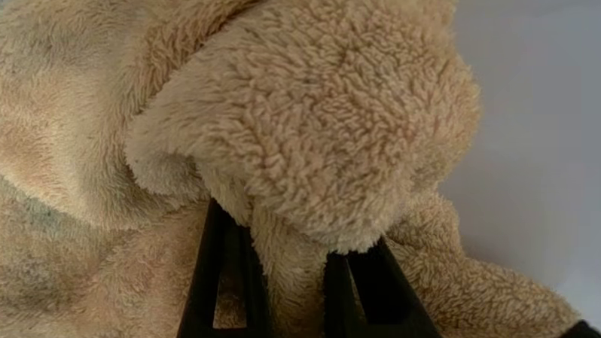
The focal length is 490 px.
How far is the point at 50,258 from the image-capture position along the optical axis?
13.1 cm

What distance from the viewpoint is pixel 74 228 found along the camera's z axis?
0.130 m

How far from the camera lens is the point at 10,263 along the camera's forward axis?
130 millimetres

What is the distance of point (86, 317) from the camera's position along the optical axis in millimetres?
131

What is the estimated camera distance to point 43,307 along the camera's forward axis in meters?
0.132

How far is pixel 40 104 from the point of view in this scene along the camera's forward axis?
114 millimetres

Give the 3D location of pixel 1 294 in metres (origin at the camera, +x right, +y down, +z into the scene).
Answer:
(-0.087, 0.037, 0.130)

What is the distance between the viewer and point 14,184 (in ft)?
0.393

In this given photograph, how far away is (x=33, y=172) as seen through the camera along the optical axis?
0.117m

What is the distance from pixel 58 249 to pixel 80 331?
0.97 inches

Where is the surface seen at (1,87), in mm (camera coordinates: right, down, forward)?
(-74, -20, 113)

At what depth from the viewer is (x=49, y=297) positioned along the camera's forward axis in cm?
13.3

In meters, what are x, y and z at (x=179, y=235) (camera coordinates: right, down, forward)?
(-0.031, 0.017, 0.121)
